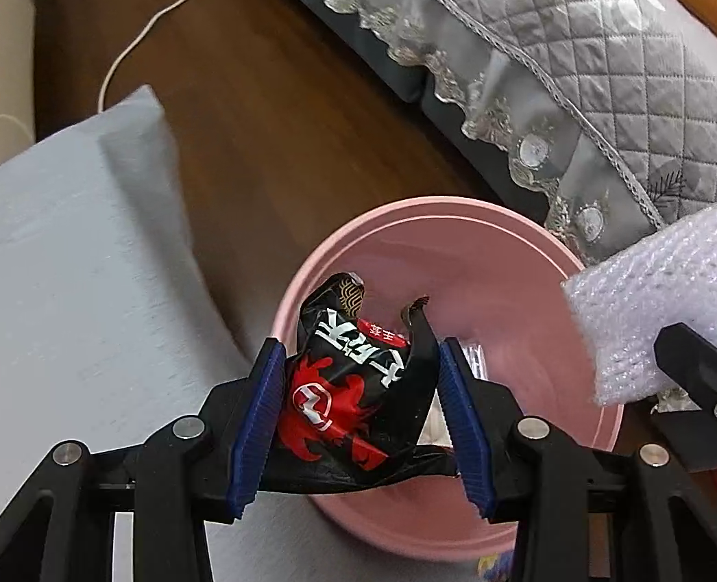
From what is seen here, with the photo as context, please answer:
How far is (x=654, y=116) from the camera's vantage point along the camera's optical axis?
283 mm

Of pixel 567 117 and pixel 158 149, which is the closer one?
pixel 158 149

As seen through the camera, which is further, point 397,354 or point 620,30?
point 620,30

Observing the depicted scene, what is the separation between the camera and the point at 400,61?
533mm

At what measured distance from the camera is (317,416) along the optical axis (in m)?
0.109

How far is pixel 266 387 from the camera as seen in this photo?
0.099 meters

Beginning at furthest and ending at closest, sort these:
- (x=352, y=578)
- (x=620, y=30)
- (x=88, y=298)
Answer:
(x=620, y=30), (x=88, y=298), (x=352, y=578)

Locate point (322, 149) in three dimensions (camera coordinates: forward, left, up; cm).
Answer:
(64.8, 5.8, 22.6)

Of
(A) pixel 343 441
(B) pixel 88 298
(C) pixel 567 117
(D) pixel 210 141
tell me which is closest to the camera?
(A) pixel 343 441

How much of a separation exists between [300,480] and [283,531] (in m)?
0.110

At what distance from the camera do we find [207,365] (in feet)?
0.712

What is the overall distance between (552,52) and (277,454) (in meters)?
0.418

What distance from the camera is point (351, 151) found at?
2.144 feet

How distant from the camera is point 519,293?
0.352 meters

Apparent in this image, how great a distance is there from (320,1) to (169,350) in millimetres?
697

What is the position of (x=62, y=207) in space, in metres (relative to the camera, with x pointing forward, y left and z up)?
(0.227, 0.199, 0.049)

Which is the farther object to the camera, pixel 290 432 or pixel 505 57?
pixel 505 57

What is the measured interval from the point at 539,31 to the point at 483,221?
0.222m

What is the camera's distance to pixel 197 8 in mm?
766

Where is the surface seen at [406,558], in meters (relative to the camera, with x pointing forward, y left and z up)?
(0.222, -0.029, -0.167)

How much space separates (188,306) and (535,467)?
217 millimetres

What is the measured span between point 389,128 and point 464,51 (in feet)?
0.833

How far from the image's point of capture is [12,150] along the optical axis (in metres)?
0.314
